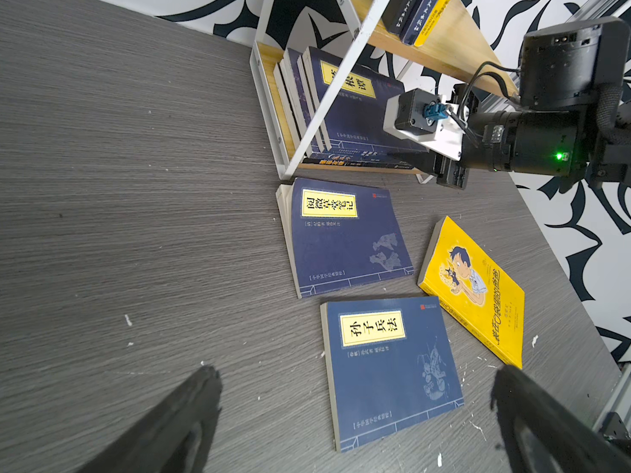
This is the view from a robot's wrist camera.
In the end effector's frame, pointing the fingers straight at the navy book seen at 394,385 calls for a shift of 2 in right and 9 in down.
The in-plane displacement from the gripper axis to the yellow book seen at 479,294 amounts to 8 in right and 9 in down.
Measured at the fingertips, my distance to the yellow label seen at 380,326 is 11 in.
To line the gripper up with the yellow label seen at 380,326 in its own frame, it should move 1 in right and 7 in down.
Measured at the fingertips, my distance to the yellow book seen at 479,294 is 17 in.
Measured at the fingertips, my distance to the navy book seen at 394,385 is 11 in.
